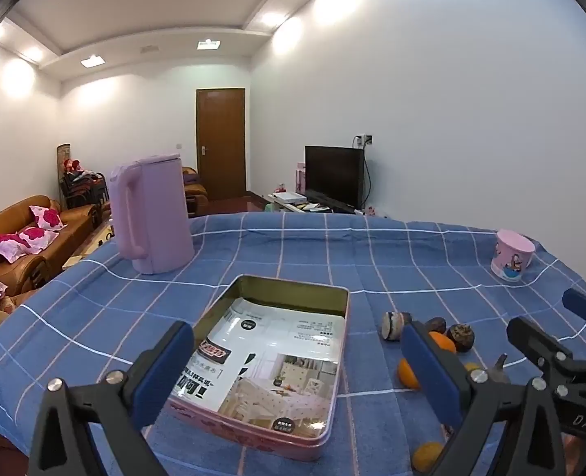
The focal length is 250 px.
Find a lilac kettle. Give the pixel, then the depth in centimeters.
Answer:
(150,214), 38.4 centimeters

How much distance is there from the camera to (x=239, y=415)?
0.176 metres

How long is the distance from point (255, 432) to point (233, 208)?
3841 millimetres

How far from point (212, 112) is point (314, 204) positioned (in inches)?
116.85

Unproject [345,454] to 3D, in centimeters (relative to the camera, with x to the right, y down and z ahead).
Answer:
(4.2, 17.2, 14.0)

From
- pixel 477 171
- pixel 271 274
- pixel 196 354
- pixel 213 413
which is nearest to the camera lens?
pixel 213 413

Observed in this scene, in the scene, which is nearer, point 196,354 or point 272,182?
point 196,354

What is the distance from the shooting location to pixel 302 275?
418mm

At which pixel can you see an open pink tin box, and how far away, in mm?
(336,385), 166 mm

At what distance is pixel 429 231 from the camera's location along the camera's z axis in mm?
494

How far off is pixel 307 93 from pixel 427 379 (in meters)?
2.723

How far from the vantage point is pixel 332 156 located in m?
1.876

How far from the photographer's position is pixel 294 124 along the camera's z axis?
8.733 ft

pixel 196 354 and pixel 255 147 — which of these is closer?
pixel 196 354

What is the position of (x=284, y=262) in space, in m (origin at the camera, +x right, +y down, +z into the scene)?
(-0.016, 0.045, 0.462)

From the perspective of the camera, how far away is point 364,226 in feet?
1.673

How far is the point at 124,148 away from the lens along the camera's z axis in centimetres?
323.6

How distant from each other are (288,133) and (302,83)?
2.250 ft

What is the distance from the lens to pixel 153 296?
1.123 ft
